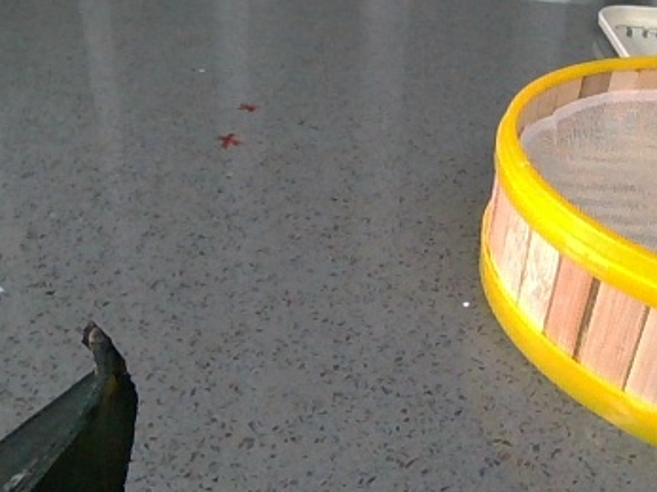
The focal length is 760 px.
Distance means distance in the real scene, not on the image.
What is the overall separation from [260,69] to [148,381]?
0.318 meters

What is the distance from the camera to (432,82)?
0.524 m

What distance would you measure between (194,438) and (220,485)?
2.2 centimetres

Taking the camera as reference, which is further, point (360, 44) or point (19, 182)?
point (360, 44)

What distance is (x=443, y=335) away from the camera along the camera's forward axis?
0.293m

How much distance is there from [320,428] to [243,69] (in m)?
0.345

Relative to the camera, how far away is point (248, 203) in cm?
37.6

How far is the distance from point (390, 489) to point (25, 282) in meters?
0.178

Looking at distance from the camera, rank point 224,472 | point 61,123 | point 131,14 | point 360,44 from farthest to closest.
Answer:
point 131,14 → point 360,44 → point 61,123 → point 224,472

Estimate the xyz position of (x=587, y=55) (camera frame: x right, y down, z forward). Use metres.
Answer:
(0.208, -0.152, 0.589)

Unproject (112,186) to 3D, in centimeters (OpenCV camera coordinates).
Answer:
(-10.9, -3.0, 38.9)

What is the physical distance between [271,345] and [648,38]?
503 mm

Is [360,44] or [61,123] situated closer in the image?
[61,123]

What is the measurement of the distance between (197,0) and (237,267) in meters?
0.427

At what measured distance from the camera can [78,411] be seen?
87 mm

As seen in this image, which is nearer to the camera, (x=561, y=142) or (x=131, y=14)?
(x=561, y=142)

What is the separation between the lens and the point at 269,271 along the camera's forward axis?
1.075 feet

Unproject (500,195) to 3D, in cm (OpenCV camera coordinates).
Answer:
(6.7, -2.0, 29.1)

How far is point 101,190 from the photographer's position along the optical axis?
38.5 cm

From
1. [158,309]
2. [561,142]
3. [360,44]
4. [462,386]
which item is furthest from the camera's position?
[360,44]

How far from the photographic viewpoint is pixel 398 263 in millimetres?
335

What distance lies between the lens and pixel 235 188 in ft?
1.276

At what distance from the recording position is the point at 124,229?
0.354m
